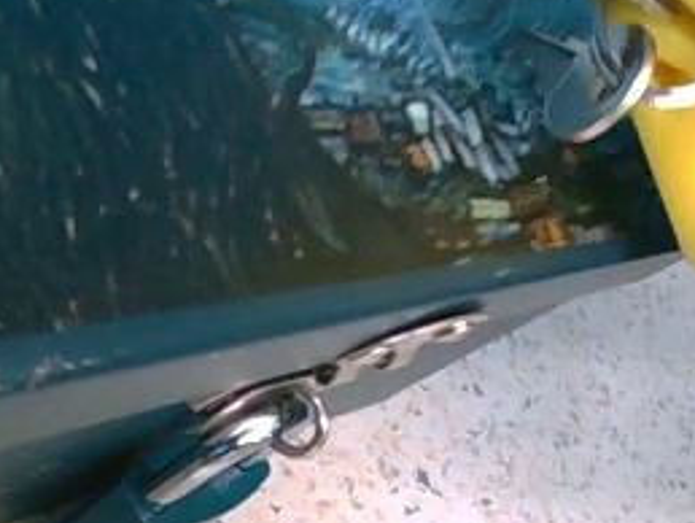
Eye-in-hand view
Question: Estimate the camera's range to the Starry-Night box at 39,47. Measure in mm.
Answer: 75

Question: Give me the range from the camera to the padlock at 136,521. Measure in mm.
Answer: 120

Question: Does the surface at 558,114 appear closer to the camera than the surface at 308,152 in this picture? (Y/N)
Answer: N

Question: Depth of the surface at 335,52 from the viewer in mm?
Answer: 101

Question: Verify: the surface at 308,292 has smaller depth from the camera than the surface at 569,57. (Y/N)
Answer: Y

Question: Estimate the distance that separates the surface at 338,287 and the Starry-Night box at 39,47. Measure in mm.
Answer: 29

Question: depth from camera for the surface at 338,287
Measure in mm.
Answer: 86

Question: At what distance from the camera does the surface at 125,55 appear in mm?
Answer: 81

